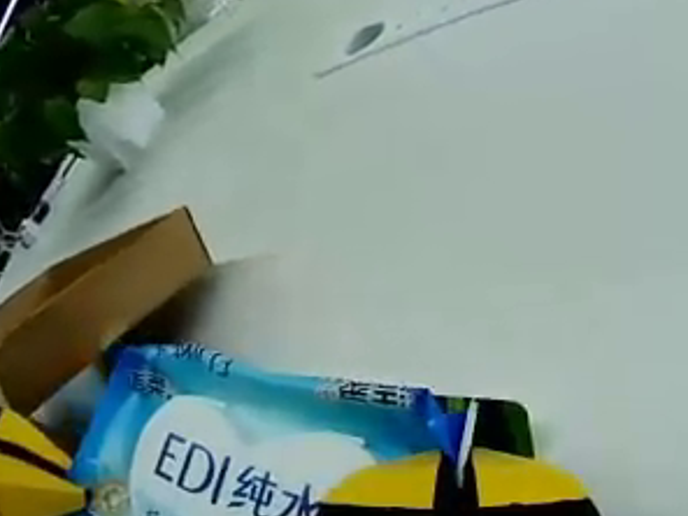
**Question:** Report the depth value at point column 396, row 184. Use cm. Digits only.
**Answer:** 24.4

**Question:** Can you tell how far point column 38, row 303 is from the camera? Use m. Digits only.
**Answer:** 0.451

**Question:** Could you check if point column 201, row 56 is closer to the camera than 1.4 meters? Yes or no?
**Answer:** Yes.

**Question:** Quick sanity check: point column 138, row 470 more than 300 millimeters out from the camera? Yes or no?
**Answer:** No.

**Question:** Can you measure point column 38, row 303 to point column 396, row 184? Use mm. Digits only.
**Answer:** 422

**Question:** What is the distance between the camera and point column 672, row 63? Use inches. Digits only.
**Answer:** 6.7

